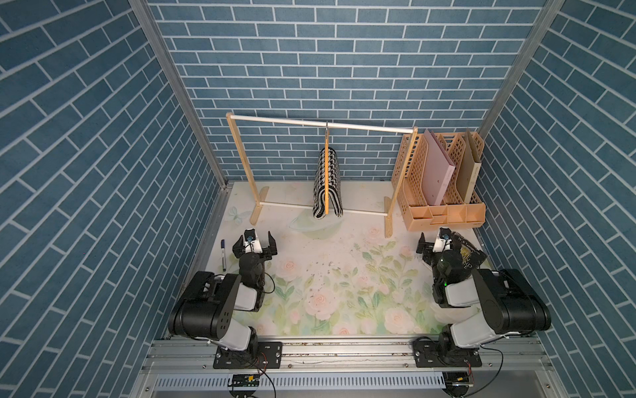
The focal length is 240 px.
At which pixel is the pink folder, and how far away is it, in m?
(439, 168), 0.890 m
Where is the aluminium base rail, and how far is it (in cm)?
(519, 367), 76.4 cm
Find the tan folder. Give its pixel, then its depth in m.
(471, 164), 0.901 m
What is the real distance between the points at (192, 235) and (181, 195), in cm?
17.4
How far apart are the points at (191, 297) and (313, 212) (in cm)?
54.4
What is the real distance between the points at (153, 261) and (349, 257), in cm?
67.2
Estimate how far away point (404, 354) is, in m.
0.771
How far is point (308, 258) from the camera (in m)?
0.972
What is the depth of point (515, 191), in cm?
87.5
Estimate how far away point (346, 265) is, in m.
0.952
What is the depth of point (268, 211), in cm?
112.0
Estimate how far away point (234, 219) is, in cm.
108.7
